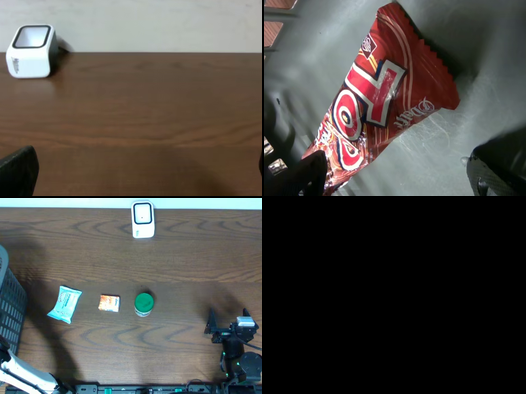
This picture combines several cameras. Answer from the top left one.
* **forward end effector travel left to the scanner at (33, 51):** 36.8 centimetres
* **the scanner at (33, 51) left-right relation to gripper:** left
